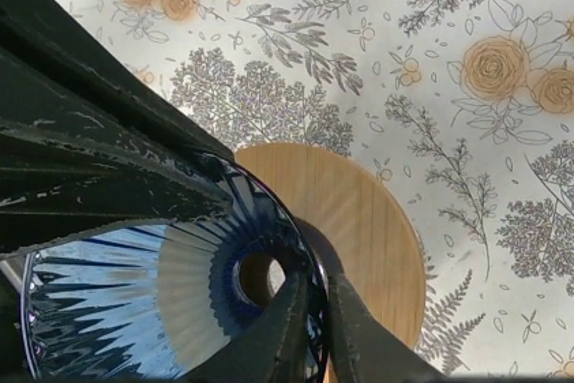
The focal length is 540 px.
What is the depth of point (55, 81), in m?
0.122
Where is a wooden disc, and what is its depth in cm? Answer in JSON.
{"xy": [323, 187], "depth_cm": 21.3}
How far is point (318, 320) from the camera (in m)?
0.139
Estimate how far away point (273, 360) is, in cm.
8.7
